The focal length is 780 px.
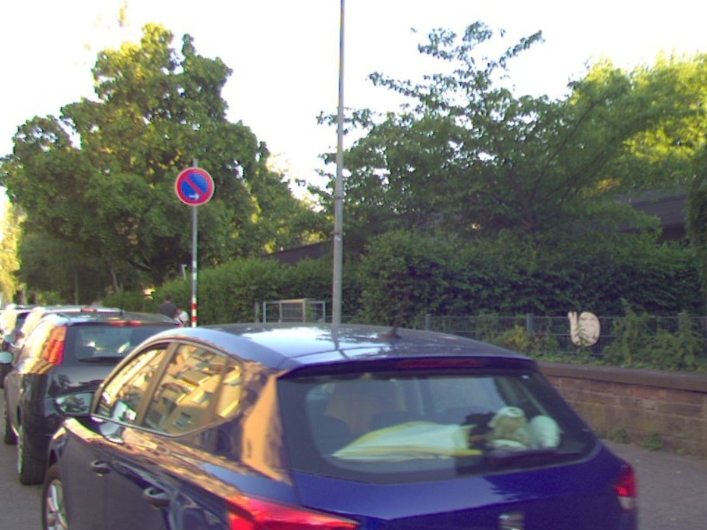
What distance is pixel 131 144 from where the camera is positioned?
3665 centimetres

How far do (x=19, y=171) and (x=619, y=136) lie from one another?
26.6 m

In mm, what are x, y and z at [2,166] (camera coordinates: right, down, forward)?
(-14327, -3881, 34618)

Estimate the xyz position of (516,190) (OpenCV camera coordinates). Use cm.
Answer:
(305, -134, 1428)

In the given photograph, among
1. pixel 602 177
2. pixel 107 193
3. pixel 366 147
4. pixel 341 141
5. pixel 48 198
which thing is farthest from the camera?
pixel 48 198

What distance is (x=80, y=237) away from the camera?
34.6 meters

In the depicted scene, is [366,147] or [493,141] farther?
[366,147]

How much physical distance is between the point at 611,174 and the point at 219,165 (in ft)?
70.5

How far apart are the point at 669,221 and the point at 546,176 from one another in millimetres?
6900

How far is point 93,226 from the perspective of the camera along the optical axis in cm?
3167

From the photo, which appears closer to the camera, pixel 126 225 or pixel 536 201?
pixel 536 201

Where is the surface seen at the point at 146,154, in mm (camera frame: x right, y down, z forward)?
(-8198, -4300, 33035)

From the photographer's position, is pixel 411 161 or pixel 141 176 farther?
pixel 141 176

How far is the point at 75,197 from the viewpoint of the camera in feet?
106

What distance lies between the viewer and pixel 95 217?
33.8 meters

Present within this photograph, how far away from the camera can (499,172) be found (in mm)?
14773

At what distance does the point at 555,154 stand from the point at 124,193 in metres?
21.1

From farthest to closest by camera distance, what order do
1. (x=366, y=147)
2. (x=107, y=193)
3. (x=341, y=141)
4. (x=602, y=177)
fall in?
(x=107, y=193) → (x=366, y=147) → (x=602, y=177) → (x=341, y=141)

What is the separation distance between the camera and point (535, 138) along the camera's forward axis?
13285 millimetres

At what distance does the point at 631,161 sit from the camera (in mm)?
16273

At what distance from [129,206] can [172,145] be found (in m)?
3.75

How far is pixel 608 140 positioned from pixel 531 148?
1.33m

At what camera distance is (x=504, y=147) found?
13618 millimetres
